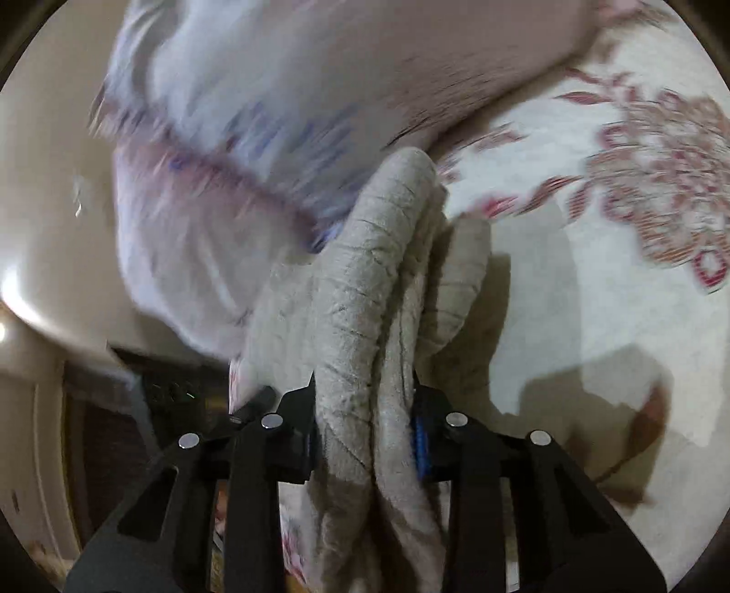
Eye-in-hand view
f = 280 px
### Give me the depth of pixel (496,408). (in m)
0.114 metres

### Work out which of pixel (455,387) and pixel (323,99) is closer to the camera.
Pixel (455,387)

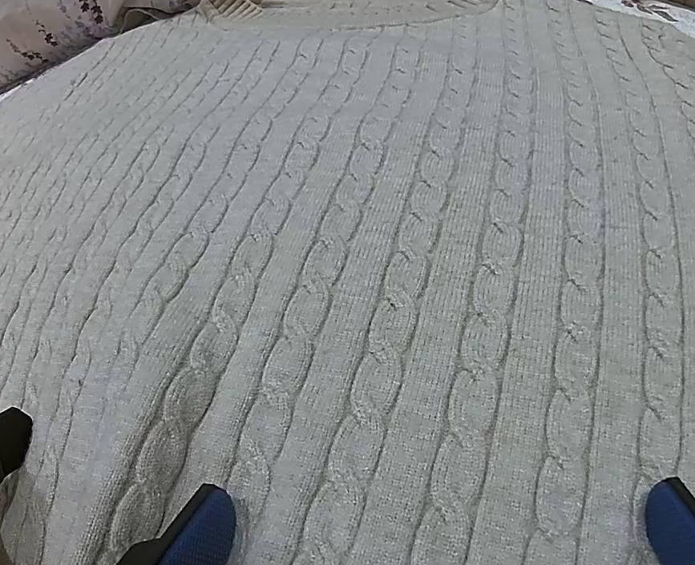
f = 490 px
### Give me the depth of pixel (272,529). (in m)
0.099 metres

### Work out which of pixel (120,30) and pixel (201,252) is closer to the camera.
Pixel (201,252)

